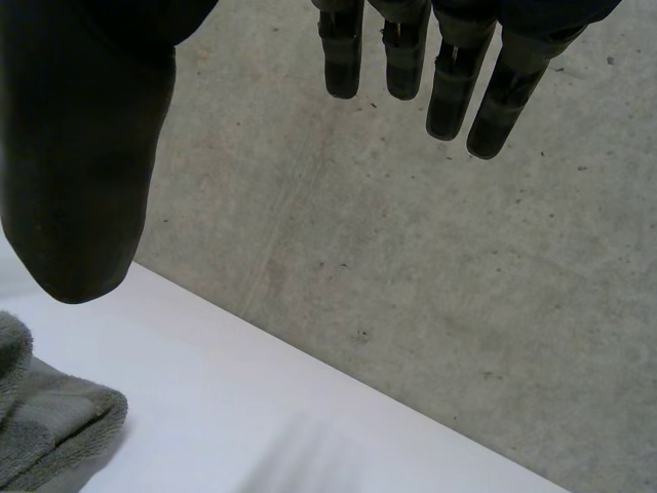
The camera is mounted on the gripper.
[request] What depth would a depth sensor at the camera report for the point at 635,157 (centimeters)? Answer in a sentence.
[reply] In this image, the depth of the point at 635,157 is roughly 56.0 cm.
[request] which of the point at 196,278 and the point at 501,333 does the camera see from farther away
Answer in a sentence.
[reply] Comparing how far the point at 196,278 and the point at 501,333 are from the camera, the farther is the point at 196,278.
[request] Now find how far the point at 223,140 is from the point at 321,250. (Unit: centimeters) Answer in a sentence.
[reply] The estimated distance from the point at 223,140 to the point at 321,250 is 26.5 cm.
[request] I want to know how far the point at 347,219 is from the camera. (Unit: centimeters) Answer in a sentence.
[reply] From the lens, the point at 347,219 is about 67.1 cm away.
[request] Tell me how far into the scene the point at 329,142 sits, measured from the camera. (Unit: centimeters) Answer in a sentence.
[reply] The distance from the camera to the point at 329,142 comes out to 67.2 cm.
[request] Give an estimate of the distance between the point at 329,142 and the point at 635,157. (Unit: centimeters) Answer in a sentence.
[reply] A straight line from the point at 329,142 to the point at 635,157 would be 44.5 cm long.
[request] Quick one: depth of the point at 223,140 (centimeters)? Answer in a sentence.
[reply] Seen from the camera, the point at 223,140 lies at a depth of 72.0 cm.
